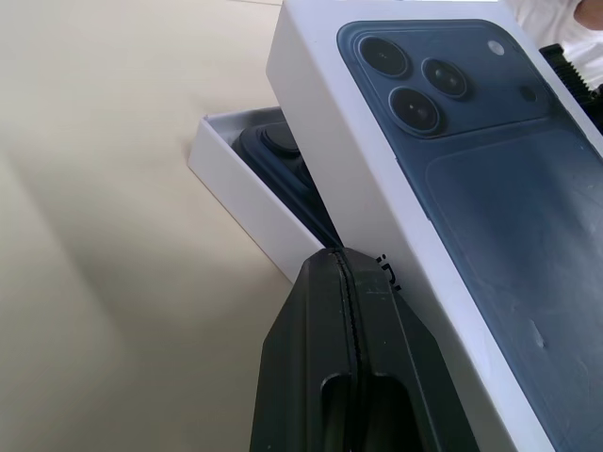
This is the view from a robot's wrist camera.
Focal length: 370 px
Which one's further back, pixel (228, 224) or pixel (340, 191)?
My answer is pixel (228, 224).
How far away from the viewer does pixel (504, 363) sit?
Around 75 millimetres.
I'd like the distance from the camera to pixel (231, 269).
It's 113 millimetres away.
